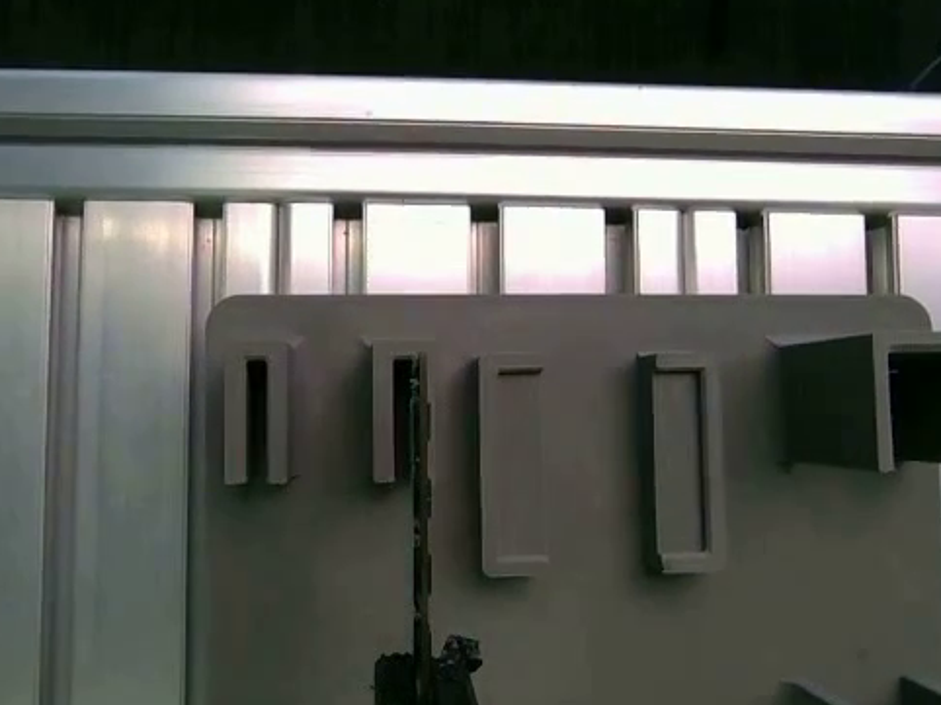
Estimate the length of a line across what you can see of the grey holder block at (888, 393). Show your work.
Physical span ≈ 3.2 cm
Endpoints: (888, 334), (888, 471)
Span in the image = 471 - 334 = 137 px
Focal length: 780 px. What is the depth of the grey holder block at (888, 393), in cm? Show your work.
Distance = focal length × physical span / span in the image = 780 × 3.2 / 137 = 18.2 cm
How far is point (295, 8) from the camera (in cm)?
105.1
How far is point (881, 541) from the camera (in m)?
0.22
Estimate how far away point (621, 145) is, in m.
0.23
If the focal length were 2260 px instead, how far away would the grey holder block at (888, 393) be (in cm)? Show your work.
Distance = focal length × physical span / span in the image = 2260 × 3.2 / 137 = 52.8 cm
